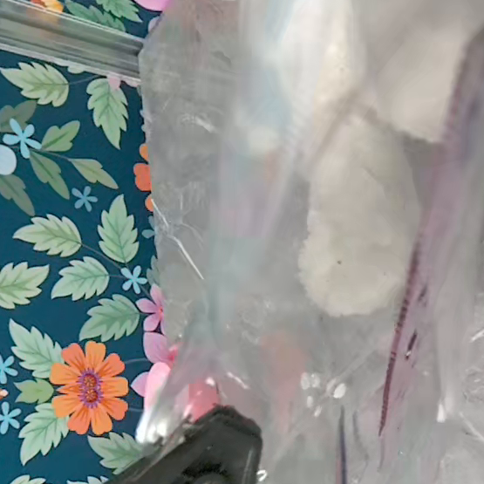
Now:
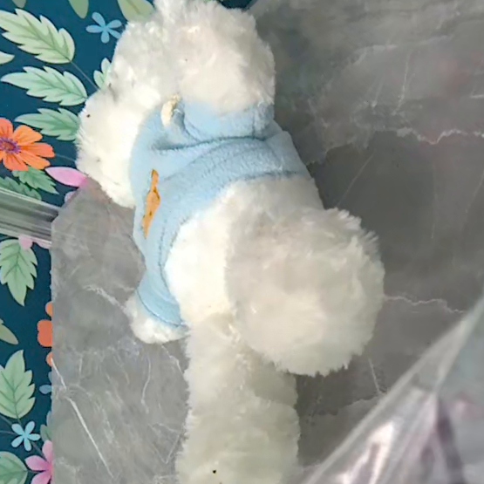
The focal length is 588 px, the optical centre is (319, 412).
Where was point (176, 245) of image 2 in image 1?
[288, 25]
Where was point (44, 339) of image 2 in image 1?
[142, 183]
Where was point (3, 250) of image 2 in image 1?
[94, 90]
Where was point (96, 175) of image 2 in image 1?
out of view
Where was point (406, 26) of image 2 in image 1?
out of view
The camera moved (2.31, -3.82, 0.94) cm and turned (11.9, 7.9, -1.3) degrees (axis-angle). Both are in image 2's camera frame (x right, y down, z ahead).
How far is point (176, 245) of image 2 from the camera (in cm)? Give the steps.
Match in image 1: (288, 25)
Lens distortion: small, but non-square pixels can throw off triangulation
Depth ≈ 32.9 cm
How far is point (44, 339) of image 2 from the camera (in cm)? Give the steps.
Match in image 1: (142, 183)
Lens distortion: small, but non-square pixels can throw off triangulation
Depth ≈ 75.8 cm
